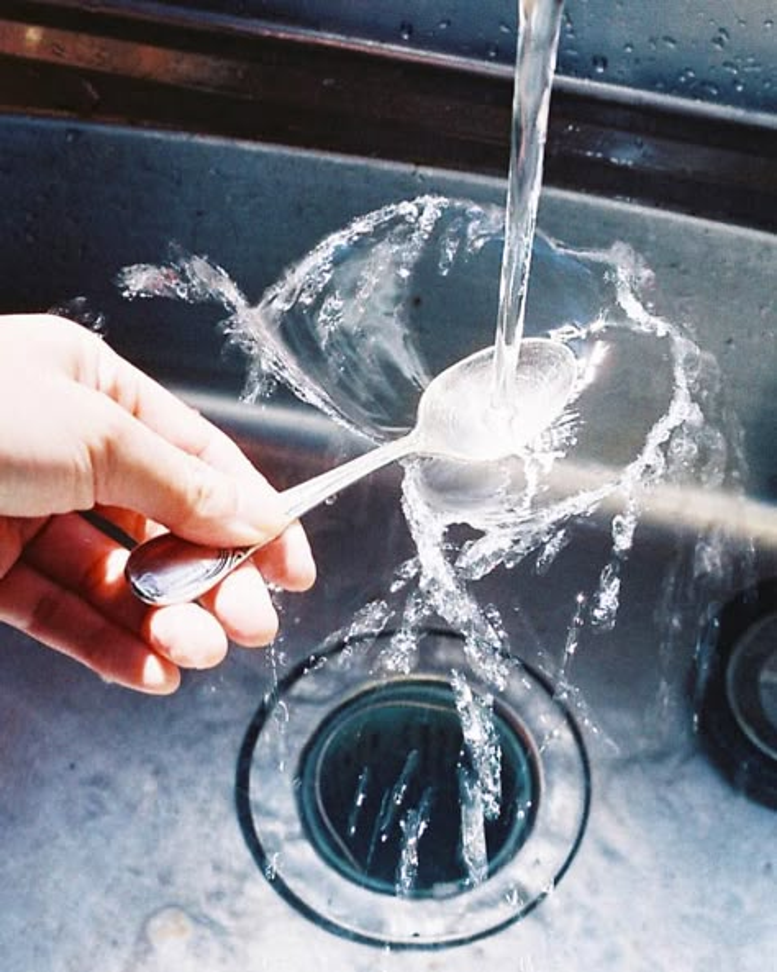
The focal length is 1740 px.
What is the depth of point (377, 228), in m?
0.59
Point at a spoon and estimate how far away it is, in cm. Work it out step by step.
Pixel: (433, 433)
Edges: (135, 590), (574, 361)
Size in the image = √((574 - 135)² + (590 - 361)²) = 495 px
True size ≈ 16.3 cm
Depth = focal length × true size / size in the image = 1740 × 16.3 / 495 = 57.3 cm
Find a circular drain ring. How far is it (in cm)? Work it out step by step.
Pixel: (374, 905)
Edges: (236, 781), (584, 826)
Size in the image = √((584 - 236)² + (826 - 781)²) = 351 px
True size ≈ 10.7 cm
Depth = focal length × true size / size in the image = 1740 × 10.7 / 351 = 53.0 cm
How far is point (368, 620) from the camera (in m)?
0.57
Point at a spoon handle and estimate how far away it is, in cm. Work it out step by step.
Pixel: (213, 564)
Edges: (135, 594), (413, 440)
Size in the image = √((413 - 135)² + (594 - 440)²) = 318 px
True size ≈ 8.5 cm
Depth = focal length × true size / size in the image = 1740 × 8.5 / 318 = 46.5 cm
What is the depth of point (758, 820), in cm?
53.5
